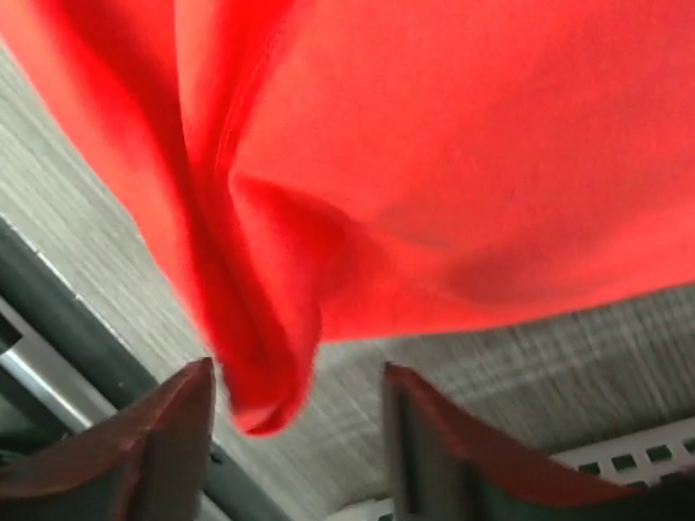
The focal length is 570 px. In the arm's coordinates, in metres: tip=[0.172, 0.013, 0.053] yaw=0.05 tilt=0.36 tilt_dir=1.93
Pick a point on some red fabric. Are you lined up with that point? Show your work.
Red fabric: pixel (357, 150)
Spot straight below the gripper: (308, 335)
Offset right in the image ≈ 0.011 m
Offset up in the image ≈ 0.053 m
Image right, in the arm's axes = (cos(yaw), sin(yaw)) = (cos(0.05), sin(0.05)) = (0.999, 0.050)
Image up, in the arm's axes = (-sin(yaw), cos(yaw)) = (-0.050, 0.999)
Move = offset right × image right + offset up × image up = 0.011 × (0.999, 0.050) + 0.053 × (-0.050, 0.999) = (0.008, 0.053) m
New position = tip + move = (0.172, 0.013) + (0.008, 0.053) = (0.180, 0.066) m
Distance to move = √(0.008² + 0.053²) = 0.054 m
Lined up (within 0.02 m)? 0.054 ≥ 0.02, so no
